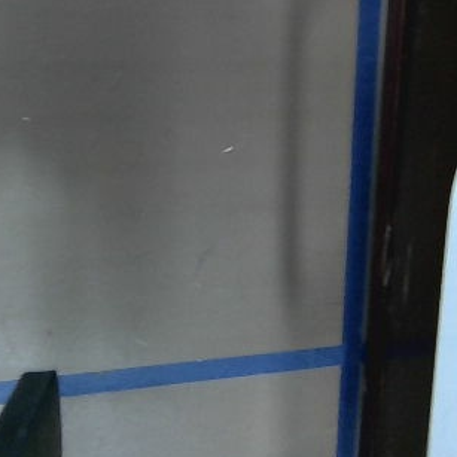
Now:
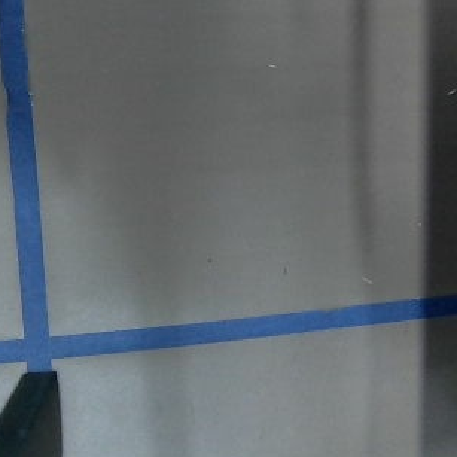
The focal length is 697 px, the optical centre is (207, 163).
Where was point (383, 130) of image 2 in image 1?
[154, 187]
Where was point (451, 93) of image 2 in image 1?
[229, 149]
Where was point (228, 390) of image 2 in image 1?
out of view
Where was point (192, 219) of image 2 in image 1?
out of view
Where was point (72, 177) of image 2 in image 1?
out of view
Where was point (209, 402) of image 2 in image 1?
out of view
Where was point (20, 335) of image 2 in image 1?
out of view
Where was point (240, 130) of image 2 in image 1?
out of view
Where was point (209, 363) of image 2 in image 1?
out of view
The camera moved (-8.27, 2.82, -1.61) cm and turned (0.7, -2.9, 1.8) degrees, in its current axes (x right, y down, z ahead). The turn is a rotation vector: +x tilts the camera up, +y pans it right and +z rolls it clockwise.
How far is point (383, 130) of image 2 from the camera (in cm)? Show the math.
Match in image 1: (154, 187)
Lens distortion: small
Corrected for the turn = (154, 187) rotated by (-0.7, 2.9, -1.8) degrees = (190, 197)
Disparity in x = 190 - 383 = -193 px
Pixels from centre = 190 - 207 = -17 px
Depth = (focal length * move right - pixels from centre * move ahead) / disparity = (697 * (-8.27) - (-17) * (-1.61)) / (-193) = (-5764.19 - 27.37) / (-193) = -5791.56 / (-193) = 30.0 cm
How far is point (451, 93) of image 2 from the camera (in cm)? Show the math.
Match in image 1: (229, 149)
Lens distortion: small
Corrected for the turn = (229, 149) rotated by (-0.7, 2.9, -1.8) degrees = (264, 156)
Disparity in x = 264 - 451 = -187 px
Pixels from centre = 264 - 207 = 57 px
Depth = (focal length * move right - pixels from centre * move ahead) / disparity = (697 * (-8.27) - 57 * (-1.61)) / (-187) = (-5764.19 - (-91.77)) / (-187) = -5672.42 / (-187) = 30.3 cm
